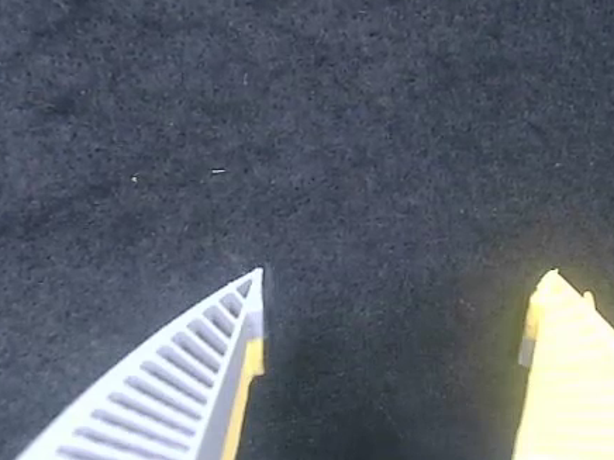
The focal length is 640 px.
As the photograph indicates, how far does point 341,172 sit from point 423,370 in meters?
0.056

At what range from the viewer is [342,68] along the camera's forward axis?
17.1cm

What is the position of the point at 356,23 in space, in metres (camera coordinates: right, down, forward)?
(0.014, -0.057, 0.173)

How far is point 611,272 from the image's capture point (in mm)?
183

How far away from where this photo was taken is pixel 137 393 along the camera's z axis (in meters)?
0.098

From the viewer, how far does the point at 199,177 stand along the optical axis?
0.526ft

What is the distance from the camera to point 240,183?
16.2 cm

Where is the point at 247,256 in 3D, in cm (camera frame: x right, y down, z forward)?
(-1.5, 0.7, 16.1)

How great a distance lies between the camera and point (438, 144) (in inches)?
6.90

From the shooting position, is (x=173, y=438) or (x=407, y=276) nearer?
(x=173, y=438)

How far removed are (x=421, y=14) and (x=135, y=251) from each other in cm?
10.1

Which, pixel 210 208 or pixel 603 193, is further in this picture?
pixel 603 193

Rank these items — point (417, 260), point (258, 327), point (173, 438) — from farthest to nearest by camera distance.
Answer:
point (417, 260)
point (258, 327)
point (173, 438)

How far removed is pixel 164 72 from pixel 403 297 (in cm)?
8.4

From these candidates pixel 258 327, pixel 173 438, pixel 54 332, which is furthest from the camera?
pixel 54 332

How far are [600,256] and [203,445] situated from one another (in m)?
0.136

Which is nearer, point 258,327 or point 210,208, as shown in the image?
point 258,327

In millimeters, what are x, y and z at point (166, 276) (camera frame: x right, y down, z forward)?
(-34, 11, 156)

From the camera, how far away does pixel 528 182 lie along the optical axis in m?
0.180

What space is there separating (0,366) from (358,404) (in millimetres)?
83

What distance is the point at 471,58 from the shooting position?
18.0 centimetres

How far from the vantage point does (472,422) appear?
0.557 feet

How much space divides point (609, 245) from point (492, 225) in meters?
0.037
